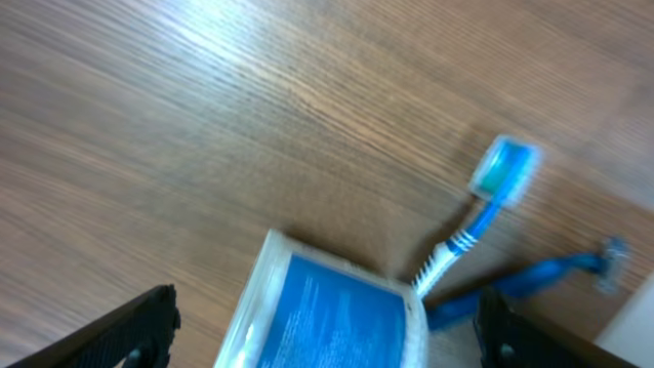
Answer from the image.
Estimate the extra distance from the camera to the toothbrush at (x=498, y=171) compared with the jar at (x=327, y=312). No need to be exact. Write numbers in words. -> five centimetres
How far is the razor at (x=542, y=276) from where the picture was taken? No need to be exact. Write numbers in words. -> nineteen centimetres
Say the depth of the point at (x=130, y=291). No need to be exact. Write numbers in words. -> twenty-one centimetres
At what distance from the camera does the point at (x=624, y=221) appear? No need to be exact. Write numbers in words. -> twenty centimetres
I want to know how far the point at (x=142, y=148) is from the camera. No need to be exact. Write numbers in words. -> nineteen centimetres
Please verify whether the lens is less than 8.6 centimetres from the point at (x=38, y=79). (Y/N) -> N
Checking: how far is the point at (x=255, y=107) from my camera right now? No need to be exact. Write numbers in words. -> nineteen centimetres
